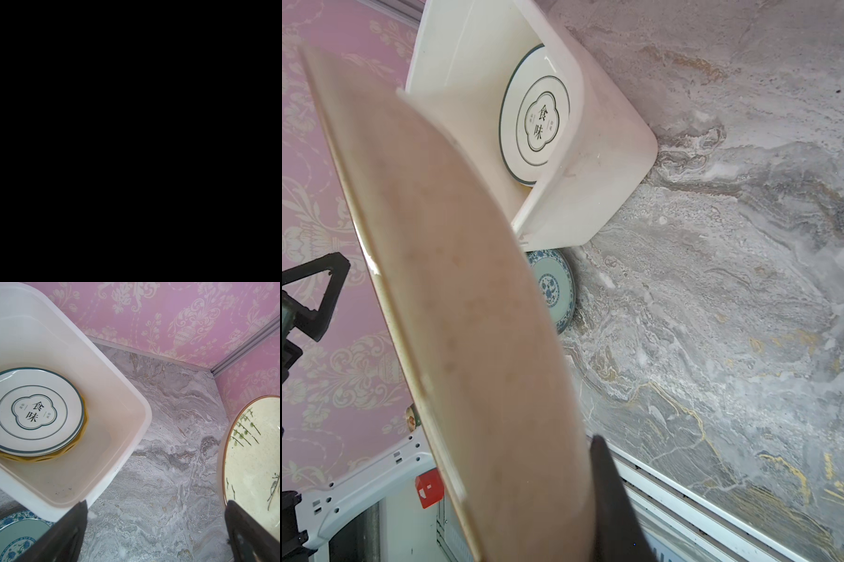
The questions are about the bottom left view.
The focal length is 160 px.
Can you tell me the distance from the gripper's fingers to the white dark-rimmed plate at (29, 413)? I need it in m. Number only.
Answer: 0.35
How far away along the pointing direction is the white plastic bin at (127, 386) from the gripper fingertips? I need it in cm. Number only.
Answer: 24
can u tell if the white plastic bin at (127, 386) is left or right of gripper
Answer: left
